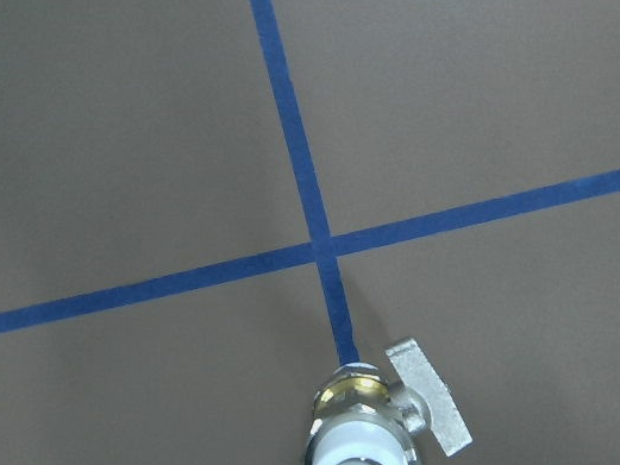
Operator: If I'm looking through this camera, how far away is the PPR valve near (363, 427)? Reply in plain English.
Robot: Relative to the camera, the PPR valve near (363, 427) sits at a depth of 19.4 cm.
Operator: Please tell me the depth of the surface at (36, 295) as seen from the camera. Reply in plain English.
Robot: Relative to the camera, the surface at (36, 295) sits at a depth of 27.7 cm.
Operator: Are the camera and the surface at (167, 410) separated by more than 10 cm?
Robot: yes
